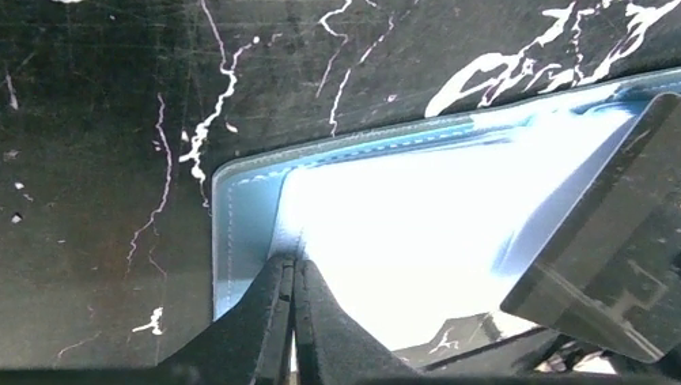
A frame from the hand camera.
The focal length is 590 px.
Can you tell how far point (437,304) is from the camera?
Roughly 20 centimeters.

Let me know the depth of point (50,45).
Maybe 8 centimeters.

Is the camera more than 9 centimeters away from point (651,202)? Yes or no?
yes

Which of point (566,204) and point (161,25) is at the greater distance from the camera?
The farther one is point (566,204).

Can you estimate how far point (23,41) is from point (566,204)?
Estimated: 15 centimeters.

